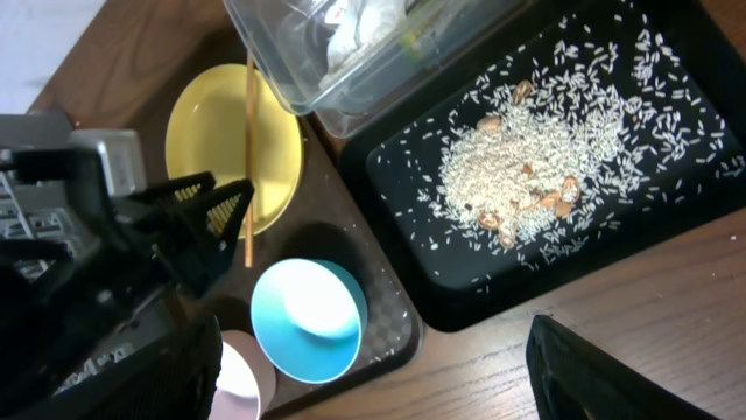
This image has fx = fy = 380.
- Splitting the image down the middle and listing items per half, on which half's list, right or left, does the plate at (205, 135) not appear?
- right
- Would rotating the camera to the left push the plate at (205, 135) further from the centre of view?
- no
